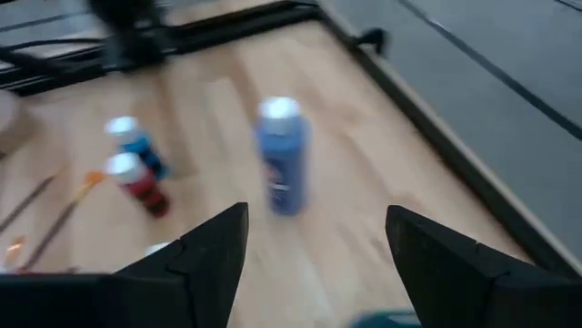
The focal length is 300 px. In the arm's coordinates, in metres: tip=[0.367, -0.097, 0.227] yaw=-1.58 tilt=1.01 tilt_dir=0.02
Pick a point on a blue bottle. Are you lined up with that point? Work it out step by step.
Blue bottle: at (282, 126)
Going straight down, the gripper lands at: (311, 326)
Offset right in the picture ≈ -0.021 m
Offset up in the picture ≈ 0.129 m
Picture right, in the arm's axes = (cos(yaw), sin(yaw)) = (cos(-1.58), sin(-1.58)) = (-0.009, -1.000)
Picture up, in the arm's axes = (-sin(yaw), cos(yaw)) = (1.000, -0.009)
Move = offset right × picture right + offset up × picture up = -0.021 × (-0.009, -1.000) + 0.129 × (1.000, -0.009) = (0.129, 0.020) m
Goal = tip + move = (0.367, -0.097) + (0.129, 0.020) = (0.496, -0.077) m
Length of the move = √(0.129² + 0.020²) = 0.131 m
Lined up (within 0.02 m)? 0.131 ≥ 0.02, so no
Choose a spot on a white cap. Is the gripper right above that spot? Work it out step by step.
White cap: at (279, 107)
Going straight down, the gripper lands at: (311, 326)
Offset right in the picture ≈ -0.023 m
Offset up in the picture ≈ 0.140 m
Picture right, in the arm's axes = (cos(yaw), sin(yaw)) = (cos(-1.58), sin(-1.58)) = (-0.009, -1.000)
Picture up, in the arm's axes = (-sin(yaw), cos(yaw)) = (1.000, -0.009)
Move = offset right × picture right + offset up × picture up = -0.023 × (-0.009, -1.000) + 0.140 × (1.000, -0.009) = (0.140, 0.022) m
Goal = tip + move = (0.367, -0.097) + (0.140, 0.022) = (0.507, -0.075) m
Length of the move = √(0.140² + 0.022²) = 0.142 m
Lined up (within 0.02 m)? 0.142 ≥ 0.02, so no
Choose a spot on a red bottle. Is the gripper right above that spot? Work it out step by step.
Red bottle: at (128, 169)
Going straight down, the gripper lands at: (311, 326)
Offset right in the picture ≈ -0.183 m
Offset up in the picture ≈ 0.127 m
Picture right, in the arm's axes = (cos(yaw), sin(yaw)) = (cos(-1.58), sin(-1.58)) = (-0.009, -1.000)
Picture up, in the arm's axes = (-sin(yaw), cos(yaw)) = (1.000, -0.009)
Move = offset right × picture right + offset up × picture up = -0.183 × (-0.009, -1.000) + 0.127 × (1.000, -0.009) = (0.129, 0.182) m
Goal = tip + move = (0.367, -0.097) + (0.129, 0.182) = (0.496, 0.085) m
Length of the move = √(0.129² + 0.182²) = 0.223 m
Lined up (within 0.02 m)? 0.223 ≥ 0.02, so no
